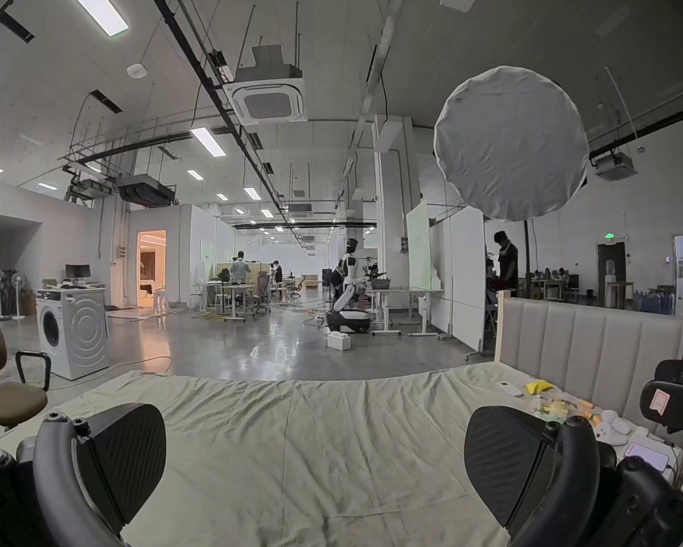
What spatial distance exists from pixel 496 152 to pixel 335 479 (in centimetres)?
147.4

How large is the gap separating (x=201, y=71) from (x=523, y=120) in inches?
141.50

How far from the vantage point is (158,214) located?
20.666 feet

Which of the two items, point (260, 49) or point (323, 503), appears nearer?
point (323, 503)

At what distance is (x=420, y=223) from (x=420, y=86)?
128.75 inches

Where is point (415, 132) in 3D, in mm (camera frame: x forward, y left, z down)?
(6609, -2092, -3860)

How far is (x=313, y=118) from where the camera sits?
613.3 centimetres

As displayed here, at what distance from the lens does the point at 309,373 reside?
252.9cm

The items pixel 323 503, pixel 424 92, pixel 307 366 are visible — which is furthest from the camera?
pixel 424 92

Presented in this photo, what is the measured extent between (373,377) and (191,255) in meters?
6.126

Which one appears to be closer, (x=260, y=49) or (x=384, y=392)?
(x=384, y=392)

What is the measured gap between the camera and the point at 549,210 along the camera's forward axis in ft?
3.771

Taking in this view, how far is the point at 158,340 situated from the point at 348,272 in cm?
327.2

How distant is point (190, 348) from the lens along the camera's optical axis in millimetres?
3197

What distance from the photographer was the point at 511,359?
1143 millimetres

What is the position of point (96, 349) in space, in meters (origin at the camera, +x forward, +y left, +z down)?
(1.781, 2.351, 0.741)

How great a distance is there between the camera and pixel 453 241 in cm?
354.6

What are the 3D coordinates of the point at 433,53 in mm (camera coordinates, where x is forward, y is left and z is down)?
(3771, -1839, -4117)

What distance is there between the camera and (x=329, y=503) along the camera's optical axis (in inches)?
16.85

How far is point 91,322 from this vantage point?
1.739 m

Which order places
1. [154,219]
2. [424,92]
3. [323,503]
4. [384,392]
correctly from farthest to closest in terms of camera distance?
1. [154,219]
2. [424,92]
3. [384,392]
4. [323,503]

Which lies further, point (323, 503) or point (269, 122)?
point (269, 122)

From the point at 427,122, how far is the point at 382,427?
7.385 metres
